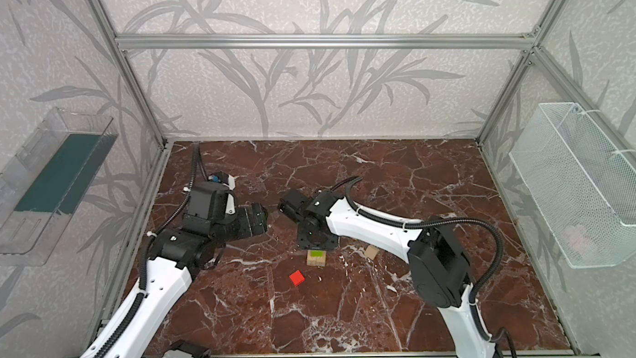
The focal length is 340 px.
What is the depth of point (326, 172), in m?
1.15
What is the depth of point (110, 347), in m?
0.42
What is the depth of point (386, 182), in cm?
112.1
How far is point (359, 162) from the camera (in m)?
1.18
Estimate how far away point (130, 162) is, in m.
1.09
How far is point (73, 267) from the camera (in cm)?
83.0
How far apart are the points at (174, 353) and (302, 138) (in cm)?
80.8
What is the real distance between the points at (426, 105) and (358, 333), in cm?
77.9
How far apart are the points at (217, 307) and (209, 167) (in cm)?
48.3
